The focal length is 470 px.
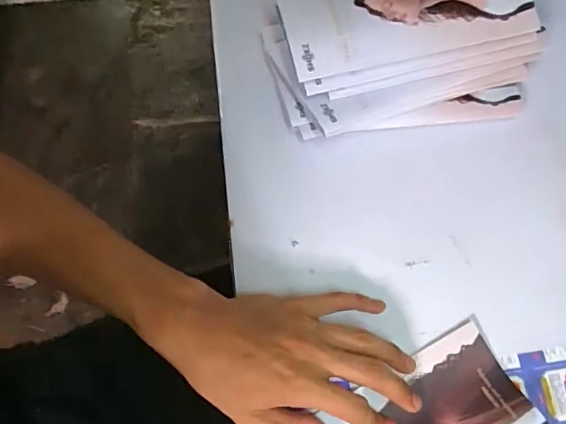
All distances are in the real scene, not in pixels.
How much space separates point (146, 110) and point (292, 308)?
1288 millimetres

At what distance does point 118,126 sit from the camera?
4.781ft

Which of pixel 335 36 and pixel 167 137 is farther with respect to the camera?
pixel 167 137

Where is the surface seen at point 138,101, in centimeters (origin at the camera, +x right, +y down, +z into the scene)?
(-41.6, -31.1, 150.8)

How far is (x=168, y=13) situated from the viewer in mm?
1570

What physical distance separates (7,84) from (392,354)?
1.51 meters

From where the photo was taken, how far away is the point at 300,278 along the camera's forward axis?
0.35m

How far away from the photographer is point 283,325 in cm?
30.4

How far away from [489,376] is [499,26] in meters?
0.25

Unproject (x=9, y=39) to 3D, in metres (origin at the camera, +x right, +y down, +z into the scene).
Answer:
(-0.797, -0.494, 1.590)

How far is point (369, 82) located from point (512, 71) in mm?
120

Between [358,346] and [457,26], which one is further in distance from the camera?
[457,26]

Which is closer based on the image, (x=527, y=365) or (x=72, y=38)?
(x=527, y=365)

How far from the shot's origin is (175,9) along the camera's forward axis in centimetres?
157.5

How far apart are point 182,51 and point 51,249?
50.38 inches

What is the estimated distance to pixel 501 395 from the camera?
0.984ft

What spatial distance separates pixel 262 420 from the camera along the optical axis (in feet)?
0.95

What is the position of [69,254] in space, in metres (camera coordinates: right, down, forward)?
(-0.142, 0.032, 0.335)

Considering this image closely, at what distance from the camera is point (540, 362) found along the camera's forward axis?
0.31 meters

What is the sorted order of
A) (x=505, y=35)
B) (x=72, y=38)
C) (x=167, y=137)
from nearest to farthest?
(x=505, y=35), (x=167, y=137), (x=72, y=38)

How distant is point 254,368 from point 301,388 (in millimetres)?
32

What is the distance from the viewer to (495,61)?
35.5cm

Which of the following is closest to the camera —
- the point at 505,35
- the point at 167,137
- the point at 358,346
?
the point at 358,346
